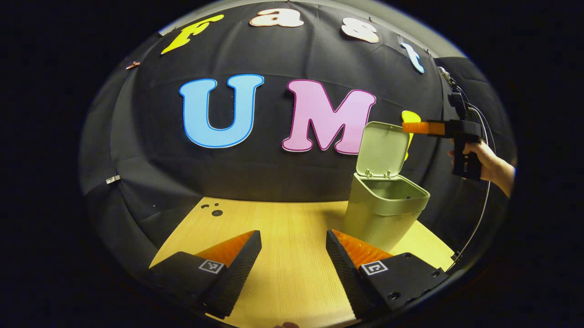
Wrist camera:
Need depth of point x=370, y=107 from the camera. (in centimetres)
It's about 46.9 cm away.
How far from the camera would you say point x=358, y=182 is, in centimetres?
37.9 cm or so.
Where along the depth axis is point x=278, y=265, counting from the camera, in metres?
Around 0.336 m.
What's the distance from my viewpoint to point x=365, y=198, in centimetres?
Its depth is about 32.5 cm.
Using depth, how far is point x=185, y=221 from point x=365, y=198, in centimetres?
Somewhere around 67.7 cm.
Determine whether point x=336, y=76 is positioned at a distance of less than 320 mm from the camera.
no
